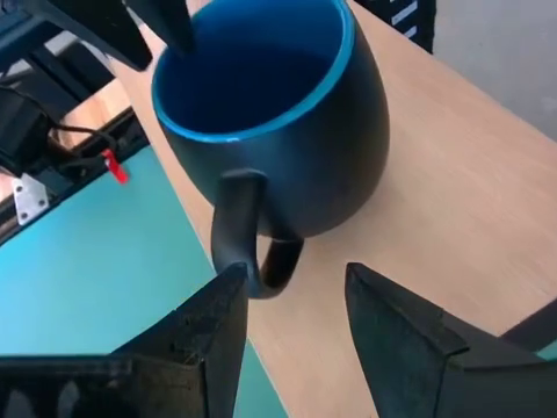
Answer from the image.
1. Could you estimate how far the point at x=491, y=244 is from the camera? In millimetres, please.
Around 189 millimetres
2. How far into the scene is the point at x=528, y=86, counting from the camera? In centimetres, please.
Around 123.5 centimetres
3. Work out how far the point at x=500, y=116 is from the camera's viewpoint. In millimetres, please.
Around 217 millimetres
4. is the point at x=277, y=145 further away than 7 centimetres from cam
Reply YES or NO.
YES
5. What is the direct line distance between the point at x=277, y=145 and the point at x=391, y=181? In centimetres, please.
Around 10.8 centimetres
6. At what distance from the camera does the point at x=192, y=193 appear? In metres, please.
Around 0.264 metres
